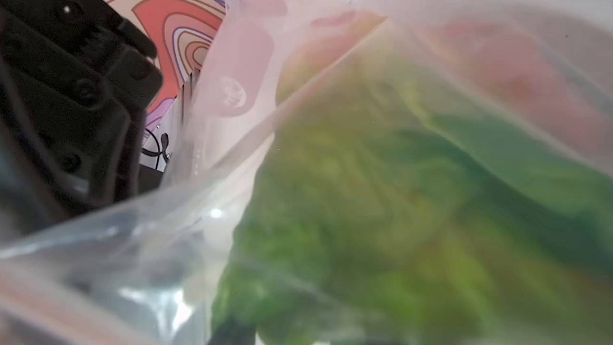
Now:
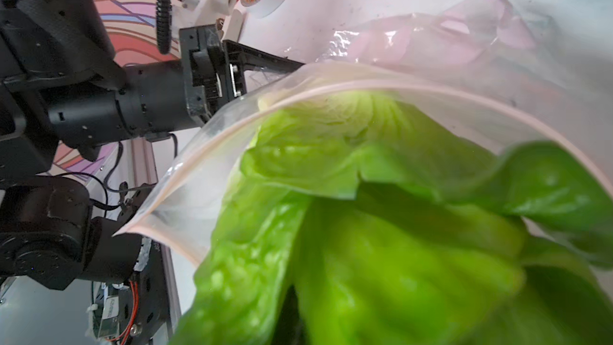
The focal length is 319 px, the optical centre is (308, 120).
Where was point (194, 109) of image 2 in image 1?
moved
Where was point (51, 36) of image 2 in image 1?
moved
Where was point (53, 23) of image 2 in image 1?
moved
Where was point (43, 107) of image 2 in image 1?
moved
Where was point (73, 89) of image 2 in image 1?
moved
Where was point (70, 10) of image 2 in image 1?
moved
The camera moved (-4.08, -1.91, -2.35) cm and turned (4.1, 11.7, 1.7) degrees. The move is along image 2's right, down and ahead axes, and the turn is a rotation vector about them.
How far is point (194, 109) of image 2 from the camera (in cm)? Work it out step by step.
Same point in image 1: it moved, so can't triangulate
Estimated depth ≈ 23.6 cm
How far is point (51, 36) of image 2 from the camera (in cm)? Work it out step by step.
Same point in image 1: it moved, so can't triangulate
Estimated depth ≈ 20.5 cm
